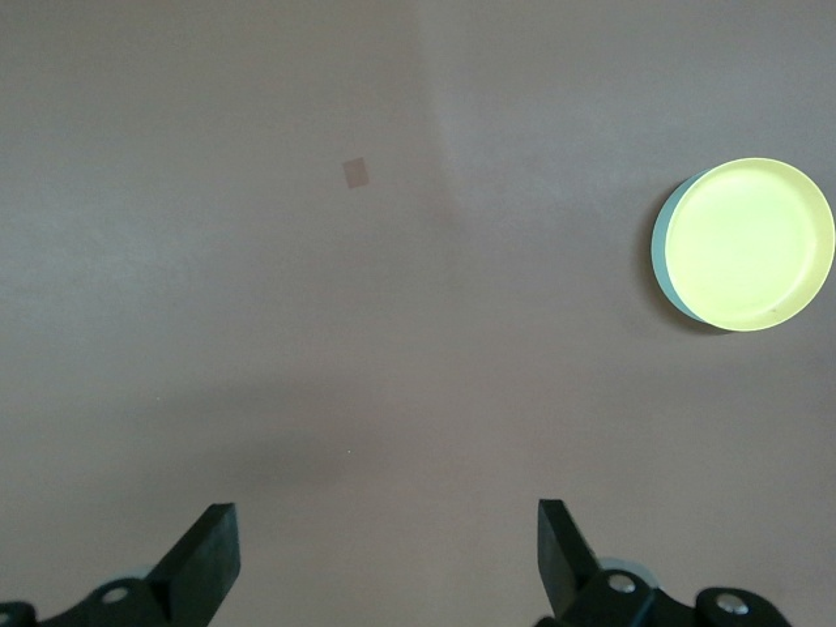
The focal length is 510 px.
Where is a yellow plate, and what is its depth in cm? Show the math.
Position in the image: (750, 238)
Edges: (749, 158), (749, 329)
Span in pixels = 329 - 158 = 171 px
Actual span: about 18.5 cm
Depth = focal length * actual span / span in pixels = 510 * 18.5 / 171 = 55.2 cm
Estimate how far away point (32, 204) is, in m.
0.554
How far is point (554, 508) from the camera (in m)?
0.141
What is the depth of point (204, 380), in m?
0.578
